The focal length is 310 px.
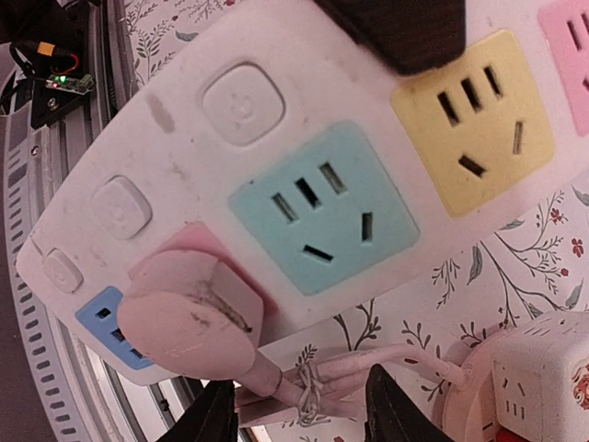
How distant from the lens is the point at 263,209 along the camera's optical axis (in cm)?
6.9

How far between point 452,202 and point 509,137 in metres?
0.020

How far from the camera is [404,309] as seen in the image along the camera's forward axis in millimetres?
182

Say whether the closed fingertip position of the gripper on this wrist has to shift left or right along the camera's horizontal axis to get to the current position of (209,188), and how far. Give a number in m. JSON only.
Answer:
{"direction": "left", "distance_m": 0.020}

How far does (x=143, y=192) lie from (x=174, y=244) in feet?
0.049

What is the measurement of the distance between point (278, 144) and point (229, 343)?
0.045m

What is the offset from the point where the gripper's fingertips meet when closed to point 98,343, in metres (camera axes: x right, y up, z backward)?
(-0.078, 0.005, -0.005)

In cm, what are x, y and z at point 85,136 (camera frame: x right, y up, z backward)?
(-18.0, 7.1, -22.0)

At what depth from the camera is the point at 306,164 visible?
64 millimetres

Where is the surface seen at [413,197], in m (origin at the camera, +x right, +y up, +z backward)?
(0.026, 0.005, -0.065)

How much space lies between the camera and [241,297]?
0.071 meters

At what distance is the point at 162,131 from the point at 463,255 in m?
0.195

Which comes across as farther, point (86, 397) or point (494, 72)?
point (86, 397)

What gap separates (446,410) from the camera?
0.155 metres

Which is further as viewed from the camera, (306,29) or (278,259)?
(278,259)

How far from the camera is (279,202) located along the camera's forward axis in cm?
6.8

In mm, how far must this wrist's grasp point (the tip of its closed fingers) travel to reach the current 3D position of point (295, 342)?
88

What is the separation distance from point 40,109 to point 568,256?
0.488 metres

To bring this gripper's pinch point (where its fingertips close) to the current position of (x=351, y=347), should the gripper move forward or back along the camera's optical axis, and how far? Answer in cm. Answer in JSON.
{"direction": "forward", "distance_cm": 8.4}

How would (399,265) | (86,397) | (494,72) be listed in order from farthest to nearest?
(86,397)
(399,265)
(494,72)

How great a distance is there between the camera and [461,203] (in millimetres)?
65

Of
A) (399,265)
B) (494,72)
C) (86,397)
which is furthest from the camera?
(86,397)

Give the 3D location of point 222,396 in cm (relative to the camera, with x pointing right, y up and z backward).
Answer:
(-2.0, -4.9, -7.6)

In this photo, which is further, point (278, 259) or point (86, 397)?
point (86, 397)

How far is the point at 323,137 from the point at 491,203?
4.2 cm

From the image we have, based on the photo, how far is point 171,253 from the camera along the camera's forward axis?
0.073 m

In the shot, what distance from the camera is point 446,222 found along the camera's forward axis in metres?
0.067
